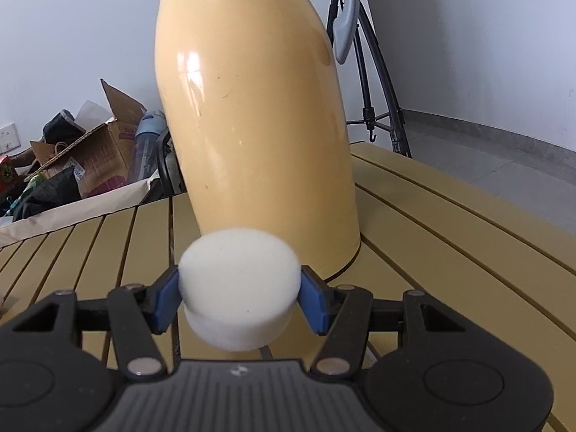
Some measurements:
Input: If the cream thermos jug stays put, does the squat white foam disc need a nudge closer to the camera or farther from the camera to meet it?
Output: farther
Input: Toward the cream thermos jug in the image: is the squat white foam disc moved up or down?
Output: up
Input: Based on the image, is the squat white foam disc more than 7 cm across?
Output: no
